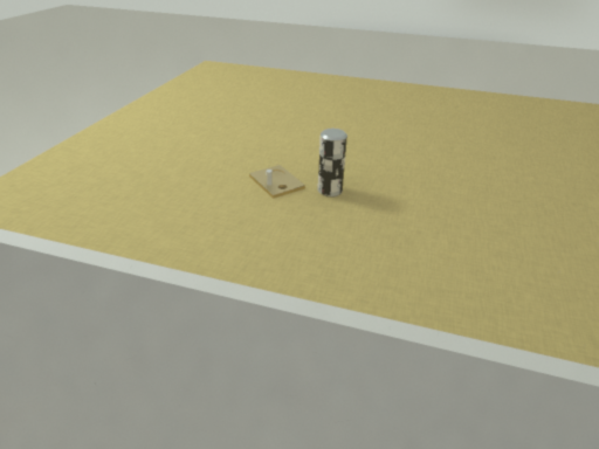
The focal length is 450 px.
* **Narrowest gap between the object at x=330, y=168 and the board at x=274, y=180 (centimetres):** 2.7
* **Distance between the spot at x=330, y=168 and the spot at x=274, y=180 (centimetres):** 14.0
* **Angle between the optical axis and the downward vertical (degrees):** 55
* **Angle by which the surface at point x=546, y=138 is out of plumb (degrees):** 90
